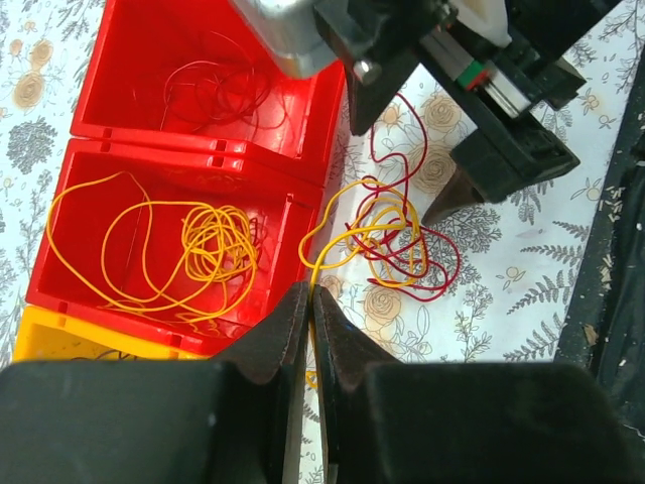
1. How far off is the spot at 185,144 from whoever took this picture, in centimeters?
Approximately 25.1 centimeters.
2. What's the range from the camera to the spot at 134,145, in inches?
10.3 inches or so.
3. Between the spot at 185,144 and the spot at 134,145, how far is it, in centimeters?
Best guess: 4.1 centimeters.
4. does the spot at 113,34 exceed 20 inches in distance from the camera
No
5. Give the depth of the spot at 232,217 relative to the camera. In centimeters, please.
I'd estimate 30.7 centimeters.
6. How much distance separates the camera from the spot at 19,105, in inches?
I'd say 15.9 inches.
